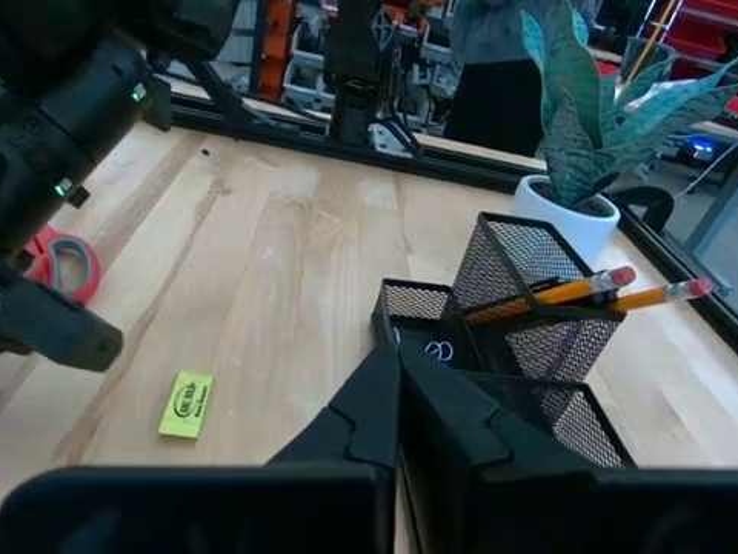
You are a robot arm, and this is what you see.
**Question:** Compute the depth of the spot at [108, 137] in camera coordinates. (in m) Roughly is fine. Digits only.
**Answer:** 0.23

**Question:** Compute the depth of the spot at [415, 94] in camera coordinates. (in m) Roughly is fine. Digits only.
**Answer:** 2.18

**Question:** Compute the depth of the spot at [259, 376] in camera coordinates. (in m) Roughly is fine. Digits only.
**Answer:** 0.31

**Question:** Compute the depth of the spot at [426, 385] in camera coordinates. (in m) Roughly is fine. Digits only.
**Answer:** 0.08

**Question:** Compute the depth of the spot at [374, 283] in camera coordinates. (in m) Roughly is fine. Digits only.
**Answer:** 0.42

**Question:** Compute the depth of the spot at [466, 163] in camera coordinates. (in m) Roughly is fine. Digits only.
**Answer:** 0.68

